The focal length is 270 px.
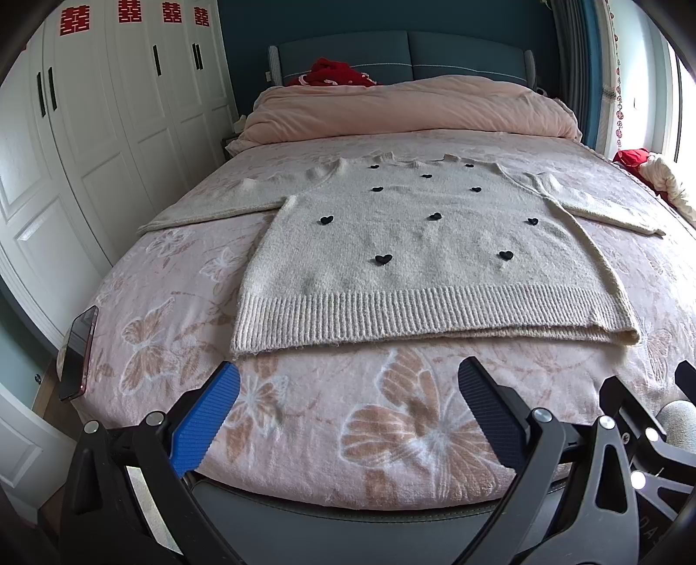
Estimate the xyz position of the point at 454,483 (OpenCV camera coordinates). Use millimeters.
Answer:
(76, 141, 138)

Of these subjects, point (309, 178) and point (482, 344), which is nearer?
point (482, 344)

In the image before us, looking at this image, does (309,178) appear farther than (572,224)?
Yes

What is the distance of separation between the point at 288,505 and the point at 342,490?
0.050 metres

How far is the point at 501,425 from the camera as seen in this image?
2.67 inches

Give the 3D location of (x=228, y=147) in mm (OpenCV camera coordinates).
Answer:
(-509, -581, 955)

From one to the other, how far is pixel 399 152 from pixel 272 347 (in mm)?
638

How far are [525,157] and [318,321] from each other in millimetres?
822

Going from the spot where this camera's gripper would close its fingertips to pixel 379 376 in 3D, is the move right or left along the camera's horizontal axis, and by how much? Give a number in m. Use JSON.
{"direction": "right", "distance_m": 0.026}

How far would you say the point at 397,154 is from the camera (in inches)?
25.60

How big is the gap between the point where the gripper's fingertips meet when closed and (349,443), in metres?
0.093

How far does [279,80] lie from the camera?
1.428 meters

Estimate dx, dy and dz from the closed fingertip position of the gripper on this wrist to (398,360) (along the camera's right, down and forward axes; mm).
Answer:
(43, 30, 85)

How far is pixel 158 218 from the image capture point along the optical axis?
0.525 metres

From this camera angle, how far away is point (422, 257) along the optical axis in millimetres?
308

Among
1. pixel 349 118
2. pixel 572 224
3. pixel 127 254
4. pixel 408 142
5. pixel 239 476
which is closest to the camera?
pixel 239 476

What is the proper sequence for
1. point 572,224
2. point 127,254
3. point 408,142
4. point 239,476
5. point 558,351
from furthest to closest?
point 408,142 > point 127,254 > point 572,224 > point 558,351 > point 239,476

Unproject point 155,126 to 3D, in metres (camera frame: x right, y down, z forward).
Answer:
(-1.043, -0.852, 0.973)

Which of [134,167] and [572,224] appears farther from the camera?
[134,167]

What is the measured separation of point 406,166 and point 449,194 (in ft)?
0.560

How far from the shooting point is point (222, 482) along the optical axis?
15.8 cm

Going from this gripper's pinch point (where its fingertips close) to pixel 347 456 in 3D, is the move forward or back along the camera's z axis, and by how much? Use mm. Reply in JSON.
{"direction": "forward", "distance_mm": 34}

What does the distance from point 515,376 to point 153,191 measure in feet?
5.116

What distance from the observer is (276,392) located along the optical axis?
0.204 metres

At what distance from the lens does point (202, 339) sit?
0.822 feet

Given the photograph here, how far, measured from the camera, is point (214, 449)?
0.168 metres

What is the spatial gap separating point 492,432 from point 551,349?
0.186 metres
